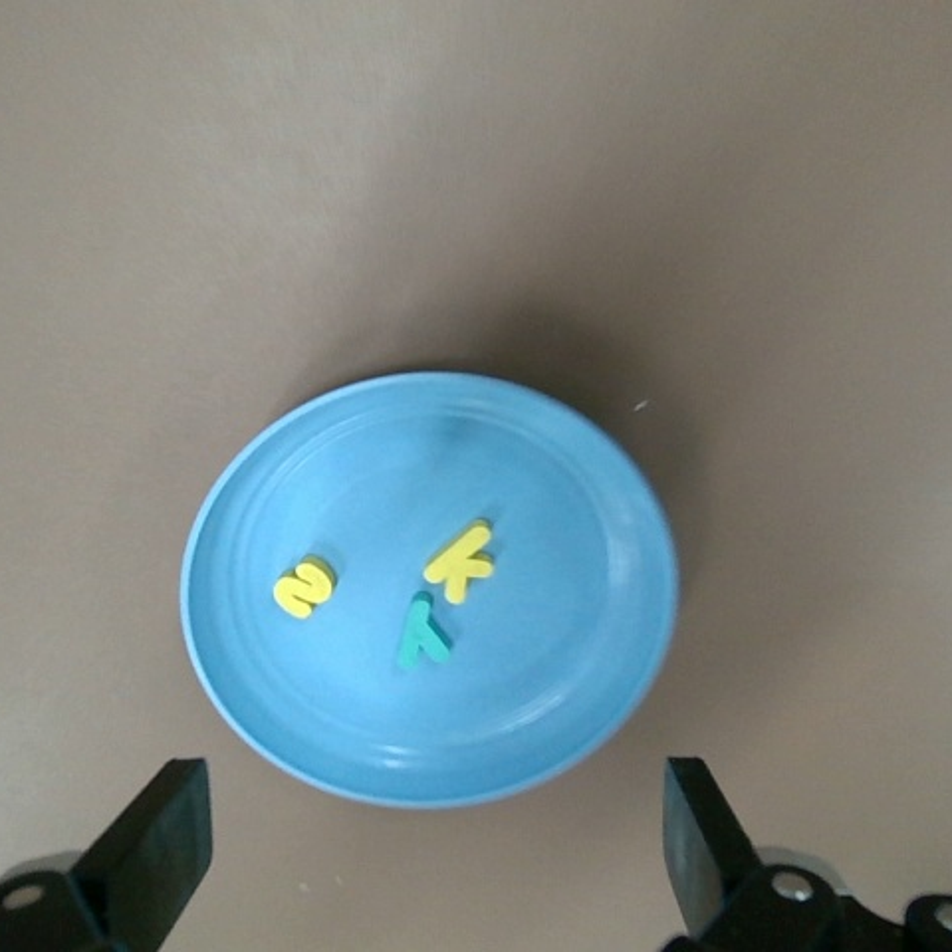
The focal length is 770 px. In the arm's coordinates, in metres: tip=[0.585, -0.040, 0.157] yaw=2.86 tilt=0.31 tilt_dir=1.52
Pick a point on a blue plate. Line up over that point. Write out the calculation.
Blue plate: at (633, 595)
Spot straight below the gripper: (432, 491)
Error right in the picture ≈ 0.083 m
Error up in the picture ≈ -0.049 m
Picture right, in the arm's axes = (cos(yaw), sin(yaw)) = (cos(2.86), sin(2.86)) = (-0.961, 0.278)
Picture up, in the arm's axes = (-sin(yaw), cos(yaw)) = (-0.278, -0.961)
Move = error right × picture right + error up × picture up = 0.083 × (-0.961, 0.278) + (-0.049) × (-0.278, -0.961) = (-0.066, 0.070) m
Target = tip + move = (0.585, -0.040) + (-0.066, 0.070) = (0.519, 0.030) m
Length of the move = √((-0.066)² + 0.070²) = 0.096 m
Already lined up (within 0.02 m)? 0.096 ≥ 0.02, so no
